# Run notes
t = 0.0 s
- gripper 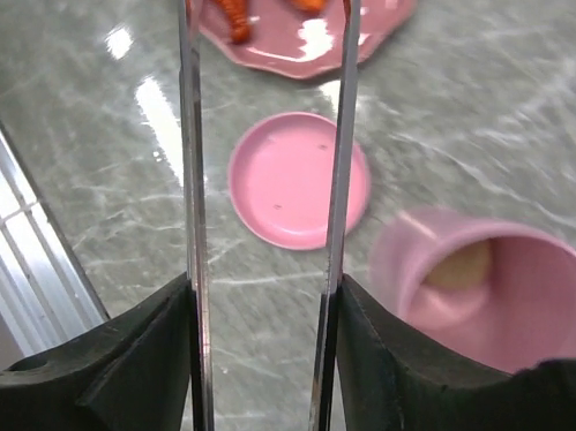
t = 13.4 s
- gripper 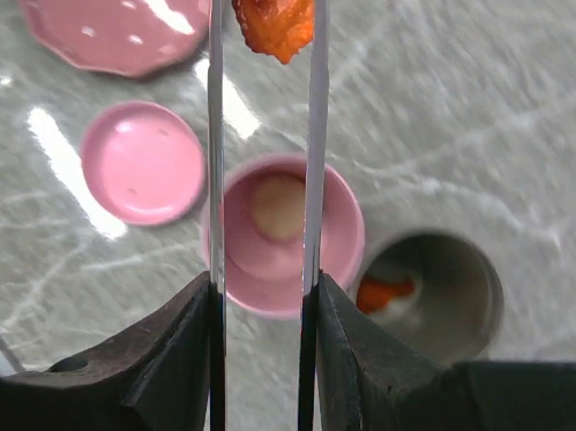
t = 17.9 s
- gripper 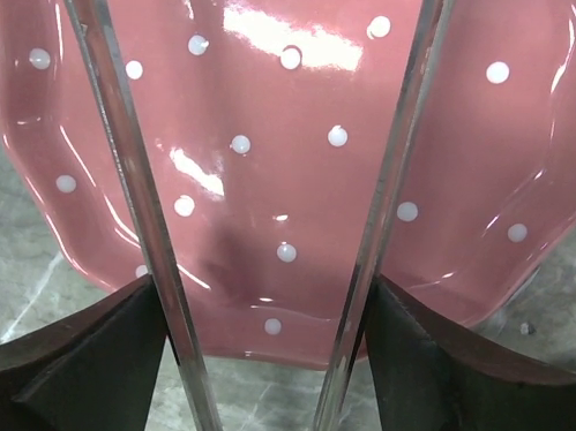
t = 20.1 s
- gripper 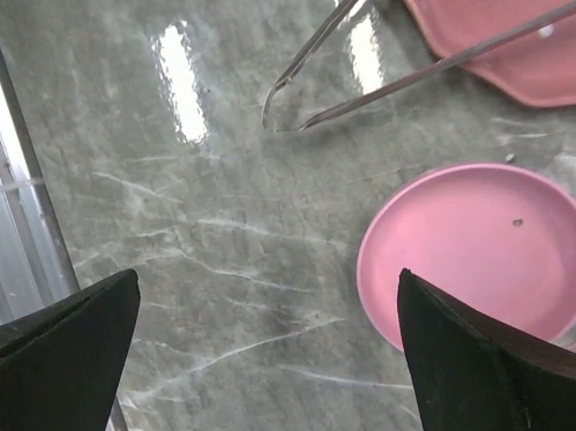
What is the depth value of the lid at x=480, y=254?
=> In this image, the depth of the lid at x=480, y=254 is roughly 24cm.
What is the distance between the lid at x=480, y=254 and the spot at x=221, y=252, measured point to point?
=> The Euclidean distance from the lid at x=480, y=254 to the spot at x=221, y=252 measures 14cm.
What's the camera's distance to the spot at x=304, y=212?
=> Measured from the camera, the spot at x=304, y=212 is 25cm away.
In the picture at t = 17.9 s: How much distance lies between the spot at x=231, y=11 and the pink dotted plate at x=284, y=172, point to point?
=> Taking depth into account, the spot at x=231, y=11 and the pink dotted plate at x=284, y=172 are 5cm apart.
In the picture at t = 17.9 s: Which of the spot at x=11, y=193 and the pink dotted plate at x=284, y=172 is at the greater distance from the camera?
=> Given the spot at x=11, y=193 and the pink dotted plate at x=284, y=172, the farther one from the lens is the spot at x=11, y=193.
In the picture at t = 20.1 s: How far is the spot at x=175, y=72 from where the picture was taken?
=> The camera is separated from the spot at x=175, y=72 by 25cm.
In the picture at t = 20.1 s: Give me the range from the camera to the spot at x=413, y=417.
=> The distance from the camera to the spot at x=413, y=417 comes out to 27cm.
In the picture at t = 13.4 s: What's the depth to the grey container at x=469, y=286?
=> The z-distance from the camera to the grey container at x=469, y=286 is 35cm.
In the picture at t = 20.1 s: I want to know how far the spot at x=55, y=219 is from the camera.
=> The spot at x=55, y=219 appears at a camera distance of 26cm.
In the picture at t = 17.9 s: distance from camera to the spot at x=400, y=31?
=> From where the picture was taken, the spot at x=400, y=31 is about 14cm away.
